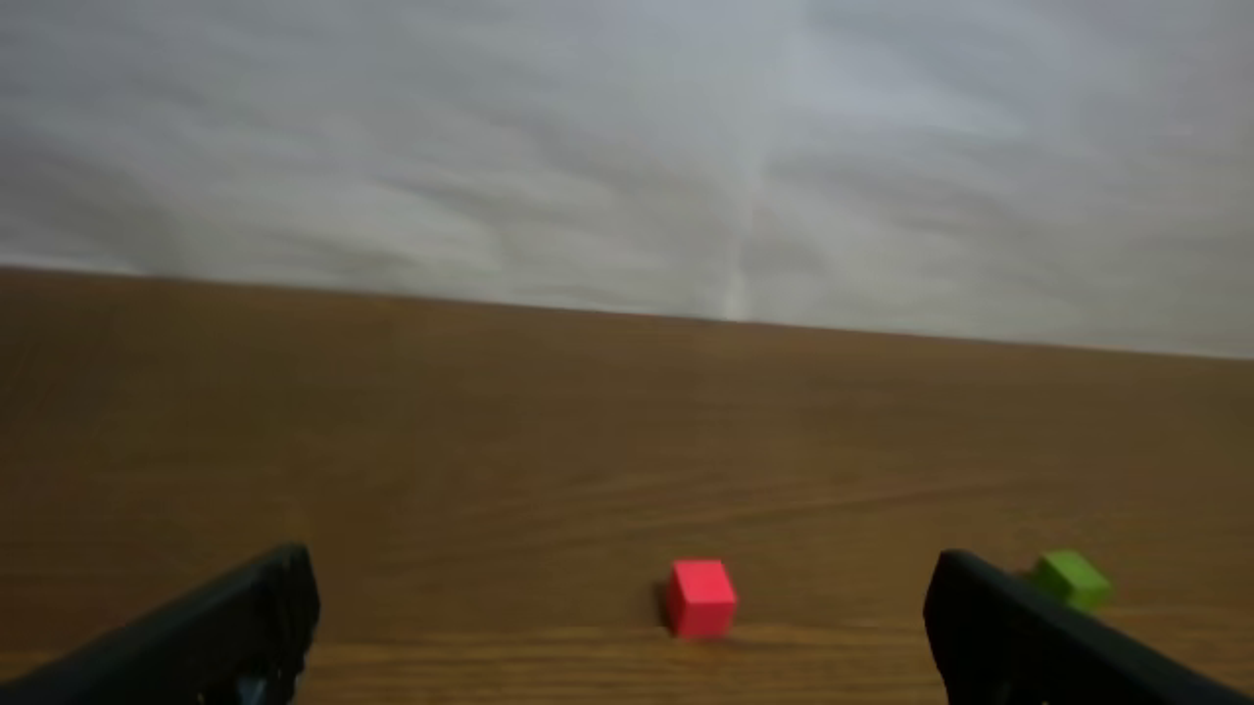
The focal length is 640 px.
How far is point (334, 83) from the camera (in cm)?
52.0
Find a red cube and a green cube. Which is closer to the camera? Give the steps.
Red cube: pixel (698, 594), depth ~ 30.9 cm
Green cube: pixel (1064, 576), depth ~ 36.4 cm
Compare the depths: 30.9 < 36.4
Closer to the camera: red cube
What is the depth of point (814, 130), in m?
0.61
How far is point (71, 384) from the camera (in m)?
0.42
